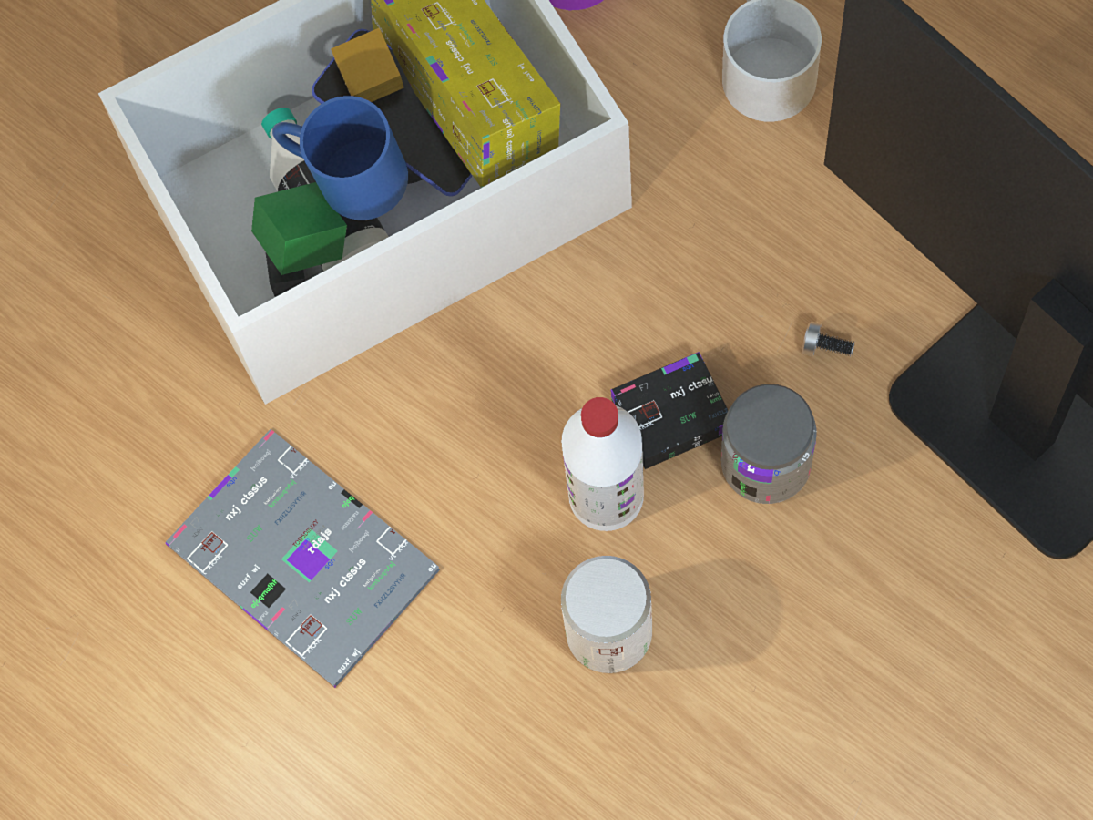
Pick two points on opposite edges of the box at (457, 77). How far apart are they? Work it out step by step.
Physical size ≈ 10.1 cm
Opposite edges: (422, 103), (512, 39)
Apparent size = √((512 - 422)² + (103 - 39)²) = 110 px
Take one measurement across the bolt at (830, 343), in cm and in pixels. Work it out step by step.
Physical size ≈ 4.5 cm
Opposite edges: (804, 337), (853, 349)
Apparent size = √((853 - 804)² + (349 - 337)²) = 50 px
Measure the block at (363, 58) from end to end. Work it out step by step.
Physical size ≈ 5.5 cm
Opposite edges: (354, 38), (380, 96)
Apparent size = √((380 - 354)² + (96 - 38)²) = 64 px
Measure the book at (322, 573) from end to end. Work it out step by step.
Physical size ≈ 20.1 cm
Opposite edges: (218, 485), (387, 628)
Apparent size = √((387 - 218)² + (628 - 485)²) = 221 px
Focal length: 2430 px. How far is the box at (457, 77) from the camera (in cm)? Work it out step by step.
Distance from the camera = focal length × physical size / apparent size = 2430 × 10.1 / 110 = 223.1 cm
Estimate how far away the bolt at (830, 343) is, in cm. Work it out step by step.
Distance from the camera = focal length × physical size / apparent size = 2430 × 4.5 / 50 = 218.7 cm
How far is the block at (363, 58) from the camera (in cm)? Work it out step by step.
Distance from the camera = focal length × physical size / apparent size = 2430 × 5.5 / 64 = 208.8 cm
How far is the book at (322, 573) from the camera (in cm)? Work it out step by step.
Distance from the camera = focal length × physical size / apparent size = 2430 × 20.1 / 221 = 221.0 cm
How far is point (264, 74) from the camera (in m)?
2.198
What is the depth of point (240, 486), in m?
2.143
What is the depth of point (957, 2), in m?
2.285
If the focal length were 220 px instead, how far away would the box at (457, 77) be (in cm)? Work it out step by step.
Distance from the camera = focal length × physical size / apparent size = 220 × 10.1 / 110 = 20.2 cm
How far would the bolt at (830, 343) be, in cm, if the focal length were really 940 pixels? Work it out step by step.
Distance from the camera = focal length × physical size / apparent size = 940 × 4.5 / 50 = 84.6 cm
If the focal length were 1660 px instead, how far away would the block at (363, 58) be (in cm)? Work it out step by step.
Distance from the camera = focal length × physical size / apparent size = 1660 × 5.5 / 64 = 142.7 cm
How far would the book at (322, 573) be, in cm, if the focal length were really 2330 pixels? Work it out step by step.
Distance from the camera = focal length × physical size / apparent size = 2330 × 20.1 / 221 = 211.9 cm
